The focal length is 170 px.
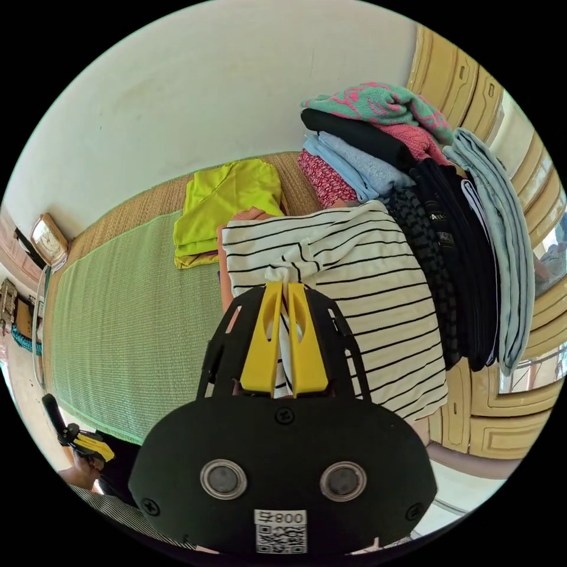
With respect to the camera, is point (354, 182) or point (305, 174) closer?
point (354, 182)

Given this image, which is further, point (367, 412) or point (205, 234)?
point (205, 234)

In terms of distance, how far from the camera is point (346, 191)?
0.40 metres

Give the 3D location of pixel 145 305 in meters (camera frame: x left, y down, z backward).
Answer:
(0.404, 0.046, -0.378)

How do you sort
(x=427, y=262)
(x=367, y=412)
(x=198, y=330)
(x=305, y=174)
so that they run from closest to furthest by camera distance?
(x=367, y=412), (x=427, y=262), (x=198, y=330), (x=305, y=174)

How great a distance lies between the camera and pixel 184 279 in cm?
41.4

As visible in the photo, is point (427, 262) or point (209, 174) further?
point (209, 174)

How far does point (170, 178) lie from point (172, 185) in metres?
0.09

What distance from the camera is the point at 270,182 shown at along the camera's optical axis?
497 mm

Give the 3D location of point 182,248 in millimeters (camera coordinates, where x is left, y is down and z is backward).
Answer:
(283, -112, -399)

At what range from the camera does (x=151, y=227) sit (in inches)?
18.59

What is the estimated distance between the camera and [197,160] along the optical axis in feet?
1.86

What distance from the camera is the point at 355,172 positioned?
38.2 cm

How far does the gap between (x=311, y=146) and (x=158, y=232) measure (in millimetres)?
616

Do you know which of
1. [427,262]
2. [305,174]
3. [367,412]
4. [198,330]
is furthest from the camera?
[305,174]

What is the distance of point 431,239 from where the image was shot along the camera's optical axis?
246 mm

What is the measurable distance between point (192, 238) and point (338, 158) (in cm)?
48.6

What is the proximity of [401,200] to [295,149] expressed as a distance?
2.042ft

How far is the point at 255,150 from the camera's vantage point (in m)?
0.61

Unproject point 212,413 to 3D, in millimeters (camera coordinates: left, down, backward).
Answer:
(25, 42, -44)

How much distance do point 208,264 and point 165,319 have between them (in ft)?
0.63

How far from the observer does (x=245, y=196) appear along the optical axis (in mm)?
455

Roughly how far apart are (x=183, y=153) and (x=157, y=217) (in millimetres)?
342
